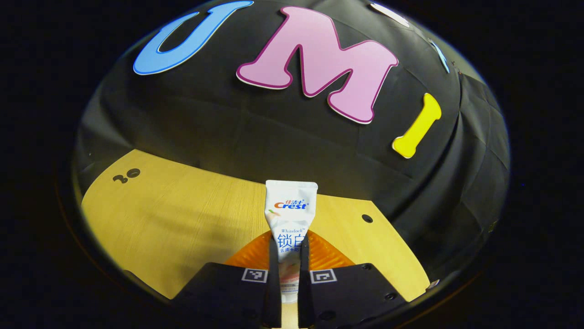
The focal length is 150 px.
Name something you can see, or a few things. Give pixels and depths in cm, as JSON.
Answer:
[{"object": "toothpaste", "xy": [290, 219], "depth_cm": 12.2}]

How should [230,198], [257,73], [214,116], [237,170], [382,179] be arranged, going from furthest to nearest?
[382,179]
[237,170]
[230,198]
[214,116]
[257,73]

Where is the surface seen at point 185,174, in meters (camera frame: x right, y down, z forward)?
(-0.314, 0.024, 0.350)

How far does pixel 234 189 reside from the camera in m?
0.388

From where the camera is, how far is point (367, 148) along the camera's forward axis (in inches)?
16.07

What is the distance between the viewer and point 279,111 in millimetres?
310

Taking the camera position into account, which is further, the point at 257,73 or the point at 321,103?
the point at 321,103

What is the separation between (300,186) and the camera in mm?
133

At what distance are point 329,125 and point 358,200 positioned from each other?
1.375 feet

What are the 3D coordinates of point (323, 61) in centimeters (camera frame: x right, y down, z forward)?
(6.9, -25.6, 22.9)

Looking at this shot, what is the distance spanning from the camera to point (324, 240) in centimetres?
11.6

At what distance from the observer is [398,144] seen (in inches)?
15.89

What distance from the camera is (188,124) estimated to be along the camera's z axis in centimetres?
29.5

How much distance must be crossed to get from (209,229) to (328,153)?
0.373 meters

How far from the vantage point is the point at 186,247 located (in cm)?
18.3

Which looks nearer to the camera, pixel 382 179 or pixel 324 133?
pixel 324 133

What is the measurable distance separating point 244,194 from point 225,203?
0.069 metres

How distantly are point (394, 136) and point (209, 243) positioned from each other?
0.601m
